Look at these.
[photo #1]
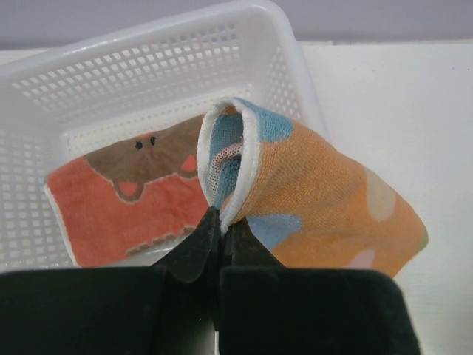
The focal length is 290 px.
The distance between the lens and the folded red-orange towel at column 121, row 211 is 33.8 centimetres.
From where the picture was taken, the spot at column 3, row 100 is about 30.9 centimetres away.
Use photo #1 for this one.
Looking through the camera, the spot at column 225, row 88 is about 37.3 centimetres away.
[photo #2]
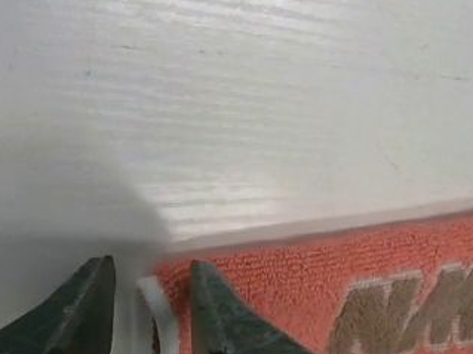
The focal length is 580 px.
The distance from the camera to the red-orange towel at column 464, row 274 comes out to 20.0 centimetres.
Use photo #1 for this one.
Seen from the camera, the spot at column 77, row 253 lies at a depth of 32.4 centimetres.
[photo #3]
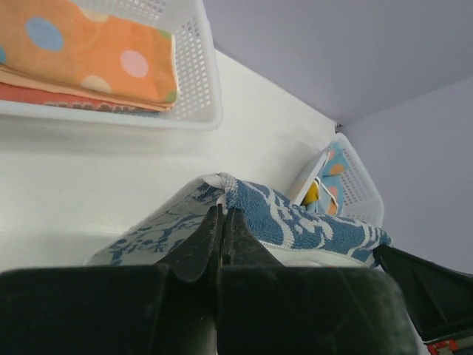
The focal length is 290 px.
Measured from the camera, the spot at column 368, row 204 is 77.8 centimetres away.
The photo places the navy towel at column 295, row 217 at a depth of 19.0 centimetres.
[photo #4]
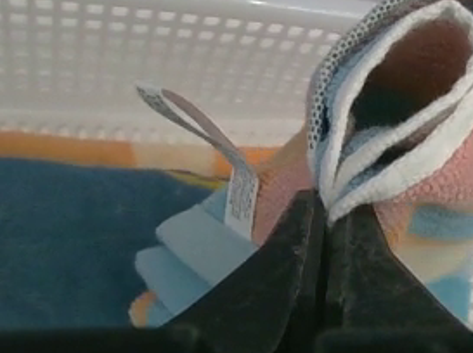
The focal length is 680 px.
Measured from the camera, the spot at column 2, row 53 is 33.1 centimetres away.
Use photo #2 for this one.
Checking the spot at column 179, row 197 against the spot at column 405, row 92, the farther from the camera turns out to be the spot at column 405, row 92.
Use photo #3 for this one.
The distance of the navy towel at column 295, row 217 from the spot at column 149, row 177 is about 33.4 centimetres.
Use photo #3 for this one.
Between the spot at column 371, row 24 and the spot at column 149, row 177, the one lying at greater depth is the spot at column 371, row 24.
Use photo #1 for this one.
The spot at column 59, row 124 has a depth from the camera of 36.8 centimetres.
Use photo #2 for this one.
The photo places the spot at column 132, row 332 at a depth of 15.6 centimetres.
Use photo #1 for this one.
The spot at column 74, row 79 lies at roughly 31.6 centimetres from the camera.
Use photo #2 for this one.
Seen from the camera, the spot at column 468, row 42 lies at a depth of 18.5 centimetres.
